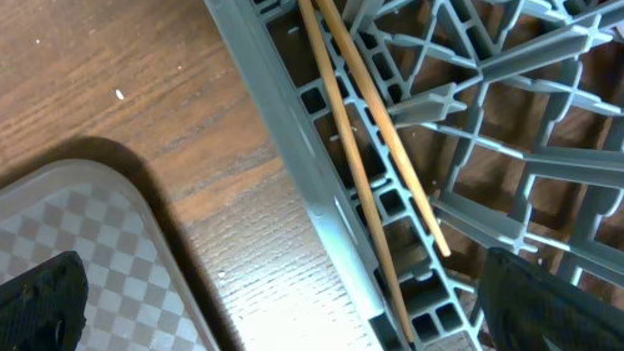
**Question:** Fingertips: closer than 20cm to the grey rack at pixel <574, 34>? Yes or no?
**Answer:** yes

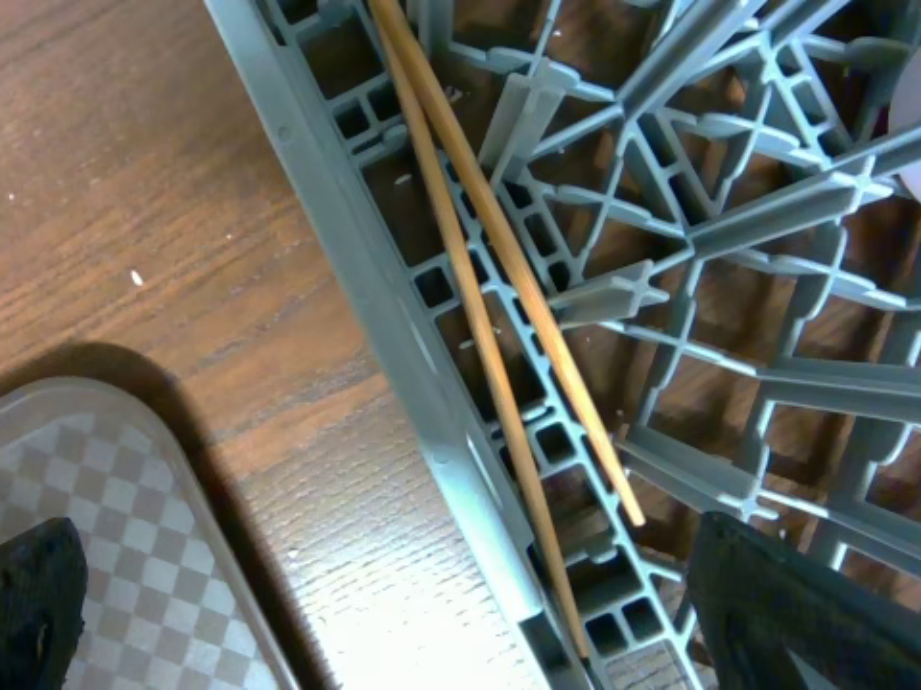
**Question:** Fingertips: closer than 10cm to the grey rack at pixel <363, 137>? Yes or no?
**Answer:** no

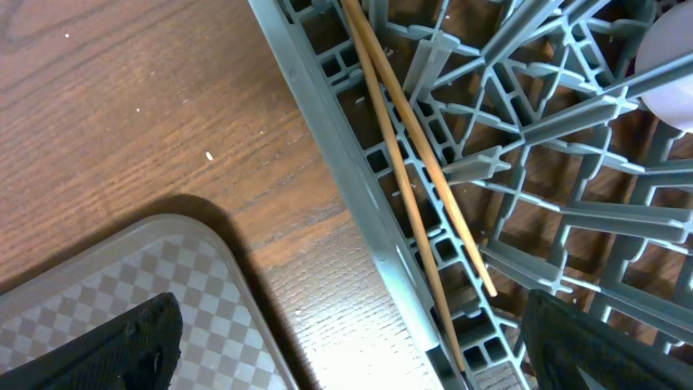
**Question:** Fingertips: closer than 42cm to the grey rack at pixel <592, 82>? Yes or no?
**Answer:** yes

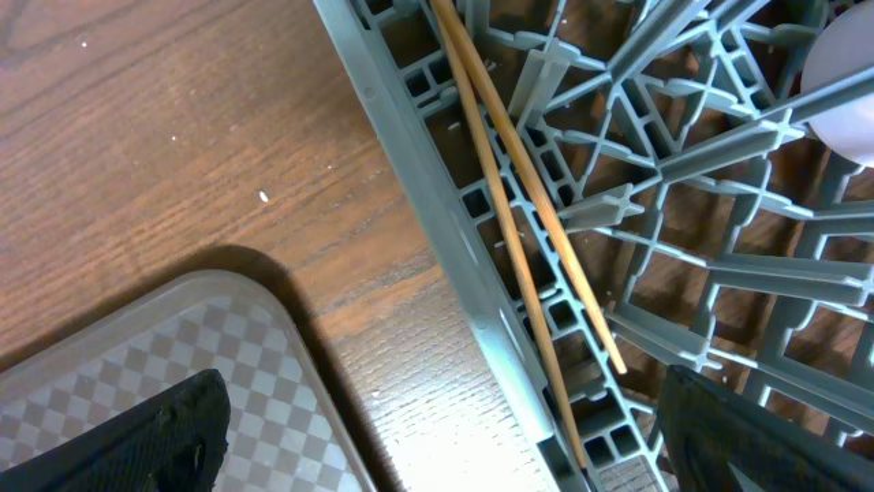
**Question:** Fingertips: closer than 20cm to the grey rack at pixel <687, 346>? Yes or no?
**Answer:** yes

